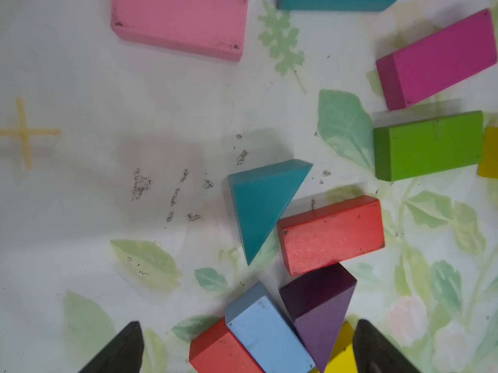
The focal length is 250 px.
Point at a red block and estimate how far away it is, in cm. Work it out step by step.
Location: (336, 232)
Edges: (281, 249), (382, 220)
Apparent span = √((382 - 281)² + (249 - 220)²) = 105 px
Actual span ≈ 6.2 cm
Distance from the camera = focal length × actual span / apparent span = 250 × 6.2 / 105 = 14.8 cm
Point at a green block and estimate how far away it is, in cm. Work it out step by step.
Location: (424, 147)
Edges: (374, 156), (482, 138)
Apparent span = √((482 - 374)² + (156 - 138)²) = 109 px
Actual span ≈ 6.3 cm
Distance from the camera = focal length × actual span / apparent span = 250 × 6.3 / 109 = 14.4 cm
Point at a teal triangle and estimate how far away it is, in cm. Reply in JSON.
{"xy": [265, 186], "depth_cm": 12.5}
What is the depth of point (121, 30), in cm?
11.5
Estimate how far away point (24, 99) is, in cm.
12.6
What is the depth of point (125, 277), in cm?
14.9
